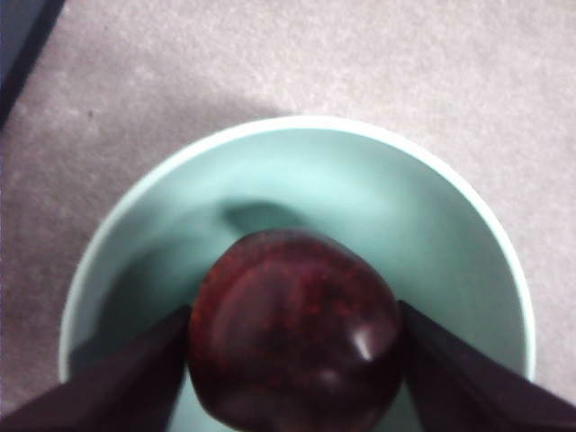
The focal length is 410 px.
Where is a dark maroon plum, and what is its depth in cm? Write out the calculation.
Pixel: (297, 323)
Opposite edges: (189, 330), (400, 330)
Span in pixels = 400 − 189 = 211 px
Actual span ≈ 5.5 cm
Depth = focal length × actual span ÷ span in pixels = 410 × 5.5 ÷ 211 = 10.7 cm
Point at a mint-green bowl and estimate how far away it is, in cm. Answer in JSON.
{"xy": [345, 179], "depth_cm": 13.6}
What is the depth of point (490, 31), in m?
0.174
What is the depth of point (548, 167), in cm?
17.3
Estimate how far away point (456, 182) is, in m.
0.111
